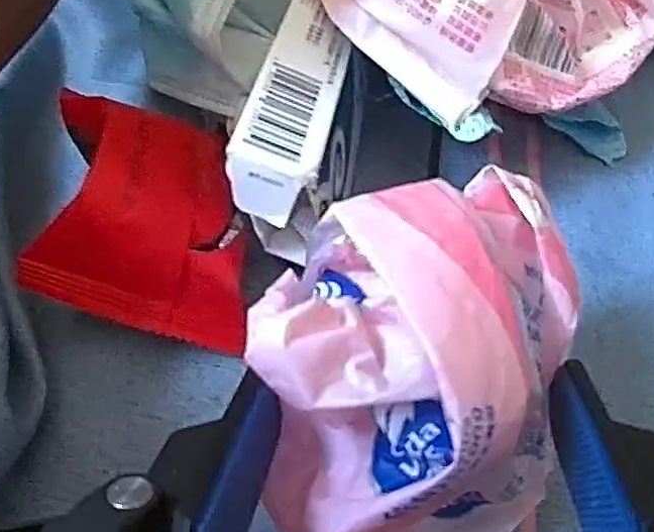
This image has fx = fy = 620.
The range from the camera to the point at (110, 269) is 15.9 centimeters.
The vector from the point at (616, 104) to the blue logo at (413, 448) has a length of 18.2 centimeters.
The picture puts the blue logo at (413, 448) at a depth of 9.7 centimeters.
